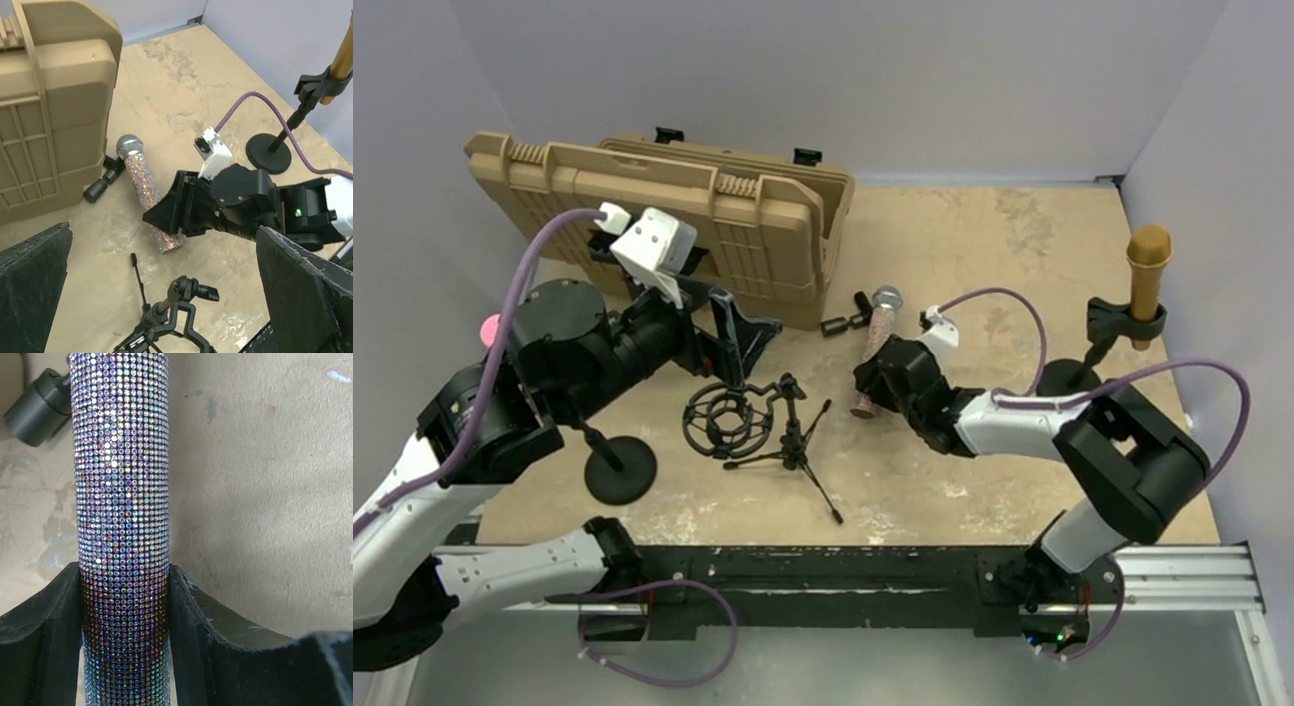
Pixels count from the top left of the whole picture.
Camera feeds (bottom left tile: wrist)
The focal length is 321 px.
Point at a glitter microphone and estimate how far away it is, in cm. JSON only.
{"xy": [124, 463], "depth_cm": 11.2}
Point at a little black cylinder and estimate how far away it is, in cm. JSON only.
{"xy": [36, 408], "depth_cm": 18.3}
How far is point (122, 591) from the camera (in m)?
0.12
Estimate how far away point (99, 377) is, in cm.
10.9
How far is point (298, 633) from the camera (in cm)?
14.2
